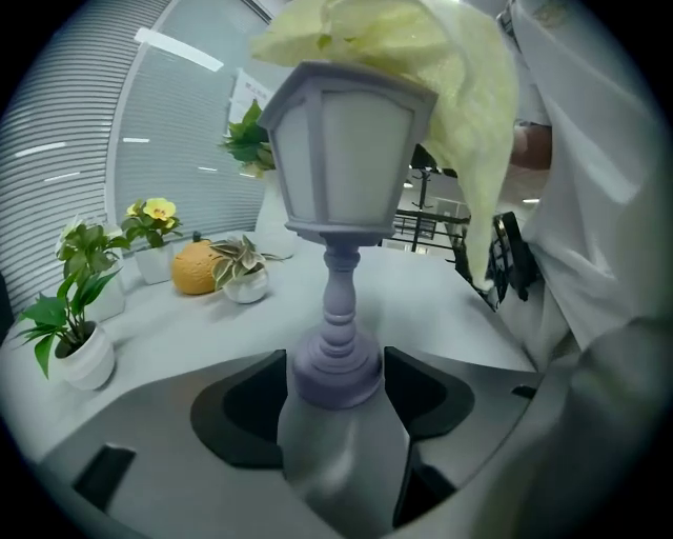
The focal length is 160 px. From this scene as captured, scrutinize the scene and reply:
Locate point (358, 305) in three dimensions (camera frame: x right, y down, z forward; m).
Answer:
(0.028, 0.048, 0.210)

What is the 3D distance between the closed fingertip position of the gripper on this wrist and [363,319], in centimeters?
7.7

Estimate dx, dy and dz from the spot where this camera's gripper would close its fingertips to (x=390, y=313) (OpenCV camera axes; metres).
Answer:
(0.061, 0.002, 0.087)

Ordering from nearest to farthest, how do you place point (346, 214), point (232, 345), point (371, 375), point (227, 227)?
point (346, 214)
point (371, 375)
point (232, 345)
point (227, 227)

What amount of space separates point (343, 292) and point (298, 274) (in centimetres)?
22.6

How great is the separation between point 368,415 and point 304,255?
0.380m

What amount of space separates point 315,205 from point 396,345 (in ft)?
0.484

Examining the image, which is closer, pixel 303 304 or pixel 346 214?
pixel 346 214

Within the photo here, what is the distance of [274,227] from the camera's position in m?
0.337

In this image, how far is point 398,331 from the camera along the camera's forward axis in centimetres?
16.5

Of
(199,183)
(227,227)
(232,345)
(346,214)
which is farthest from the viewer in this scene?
(227,227)

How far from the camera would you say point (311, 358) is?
0.304ft

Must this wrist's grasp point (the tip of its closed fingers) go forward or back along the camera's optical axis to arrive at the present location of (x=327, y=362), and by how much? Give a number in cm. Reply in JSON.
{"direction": "back", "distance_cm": 2.1}

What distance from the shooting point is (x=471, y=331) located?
0.528 ft

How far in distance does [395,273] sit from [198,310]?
36.2cm

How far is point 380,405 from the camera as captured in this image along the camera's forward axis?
0.291 ft

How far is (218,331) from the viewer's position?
0.137 m

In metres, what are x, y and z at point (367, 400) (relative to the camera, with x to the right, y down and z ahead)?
(0.021, 0.092, 0.093)

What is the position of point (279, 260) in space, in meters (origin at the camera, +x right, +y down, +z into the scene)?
(-0.138, -0.024, 0.363)

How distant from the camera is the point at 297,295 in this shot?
0.729 ft

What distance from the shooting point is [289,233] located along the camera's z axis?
1.188ft

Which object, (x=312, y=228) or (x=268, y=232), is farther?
(x=268, y=232)

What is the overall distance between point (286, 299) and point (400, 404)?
7.04 inches

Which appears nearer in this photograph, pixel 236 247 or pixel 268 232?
pixel 236 247

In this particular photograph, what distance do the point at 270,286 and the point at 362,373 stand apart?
0.194m

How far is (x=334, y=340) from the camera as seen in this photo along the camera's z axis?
103 mm

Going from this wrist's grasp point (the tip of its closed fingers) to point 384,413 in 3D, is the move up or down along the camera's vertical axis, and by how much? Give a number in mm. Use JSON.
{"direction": "down", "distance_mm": 43}
